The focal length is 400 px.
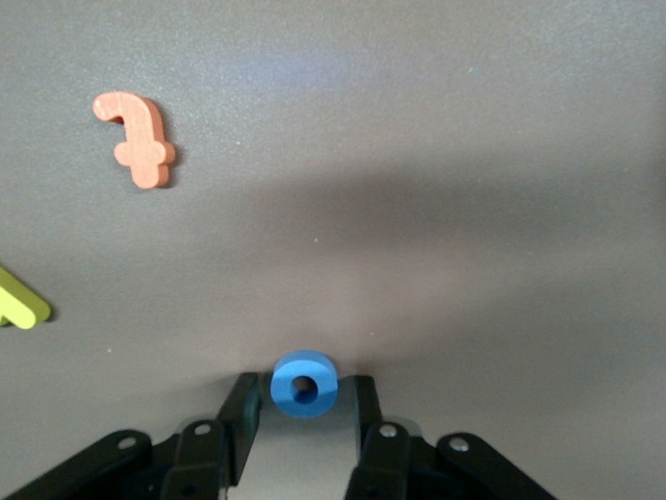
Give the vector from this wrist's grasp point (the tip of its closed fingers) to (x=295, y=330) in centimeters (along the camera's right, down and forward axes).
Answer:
(-0.4, -3.0, -1.3)

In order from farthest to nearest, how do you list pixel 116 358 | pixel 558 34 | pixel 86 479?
pixel 116 358 > pixel 558 34 > pixel 86 479

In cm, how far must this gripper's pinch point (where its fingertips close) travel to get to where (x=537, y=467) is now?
9.8

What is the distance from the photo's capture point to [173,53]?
129 mm

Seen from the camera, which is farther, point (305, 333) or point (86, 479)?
point (305, 333)

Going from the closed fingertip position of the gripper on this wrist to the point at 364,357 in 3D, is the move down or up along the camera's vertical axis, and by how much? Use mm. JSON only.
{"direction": "up", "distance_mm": 19}

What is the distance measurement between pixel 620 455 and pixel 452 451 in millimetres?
107

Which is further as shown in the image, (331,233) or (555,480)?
(555,480)

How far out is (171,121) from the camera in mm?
134

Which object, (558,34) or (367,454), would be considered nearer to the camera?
(367,454)

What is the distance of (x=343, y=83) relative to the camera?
0.430 ft

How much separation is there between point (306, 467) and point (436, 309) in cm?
8.5

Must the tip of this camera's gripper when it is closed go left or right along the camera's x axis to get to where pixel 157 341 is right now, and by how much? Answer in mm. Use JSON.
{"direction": "left", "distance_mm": 57}

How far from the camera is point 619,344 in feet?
0.50

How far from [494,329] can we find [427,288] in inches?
1.22

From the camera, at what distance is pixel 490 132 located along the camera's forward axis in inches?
5.28

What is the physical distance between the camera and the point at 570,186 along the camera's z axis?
0.14 metres

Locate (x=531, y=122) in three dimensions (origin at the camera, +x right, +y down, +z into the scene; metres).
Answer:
(0.065, -0.043, 0.133)

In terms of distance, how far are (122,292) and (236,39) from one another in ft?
0.32

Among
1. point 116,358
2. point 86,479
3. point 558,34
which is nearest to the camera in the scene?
point 86,479

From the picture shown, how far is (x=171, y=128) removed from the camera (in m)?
0.14

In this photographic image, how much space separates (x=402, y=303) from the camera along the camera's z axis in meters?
0.15

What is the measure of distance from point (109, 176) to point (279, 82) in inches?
2.64

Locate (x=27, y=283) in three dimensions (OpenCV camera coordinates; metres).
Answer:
(-0.114, 0.012, 0.148)

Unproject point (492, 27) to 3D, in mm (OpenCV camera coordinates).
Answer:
(50, -71, 127)

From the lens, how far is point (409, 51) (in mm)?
129
